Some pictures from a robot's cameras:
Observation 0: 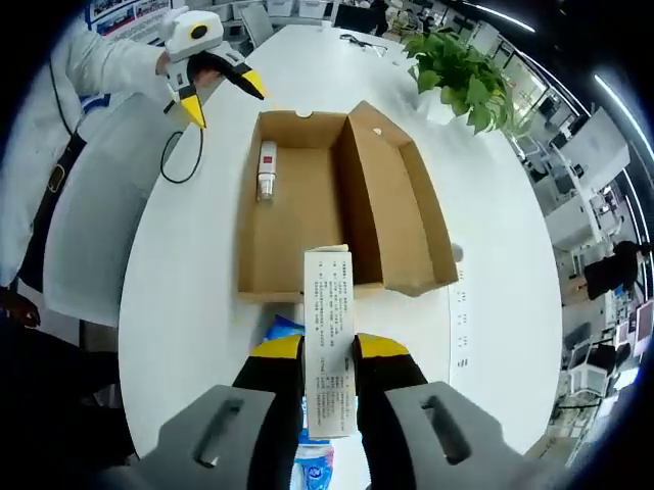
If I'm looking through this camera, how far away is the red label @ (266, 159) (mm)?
about 329 millimeters
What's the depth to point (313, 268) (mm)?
about 123 millimeters
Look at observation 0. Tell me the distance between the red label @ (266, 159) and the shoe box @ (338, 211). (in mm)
about 146 millimeters
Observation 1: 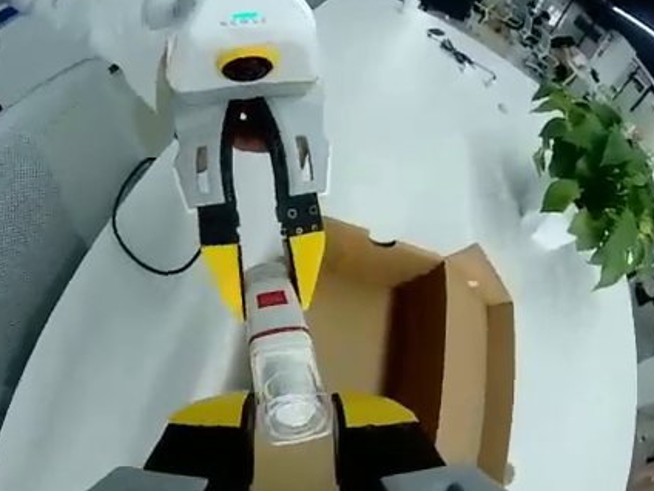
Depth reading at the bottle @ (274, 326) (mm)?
about 145 millimeters
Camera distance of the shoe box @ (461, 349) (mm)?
about 306 millimeters
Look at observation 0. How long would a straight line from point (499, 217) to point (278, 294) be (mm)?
about 559 millimeters
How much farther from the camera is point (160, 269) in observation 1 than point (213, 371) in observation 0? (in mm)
89 millimeters
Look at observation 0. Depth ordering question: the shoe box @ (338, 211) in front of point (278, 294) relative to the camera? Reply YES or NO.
NO
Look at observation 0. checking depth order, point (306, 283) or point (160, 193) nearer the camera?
point (306, 283)
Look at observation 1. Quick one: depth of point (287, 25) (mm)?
about 106 millimeters
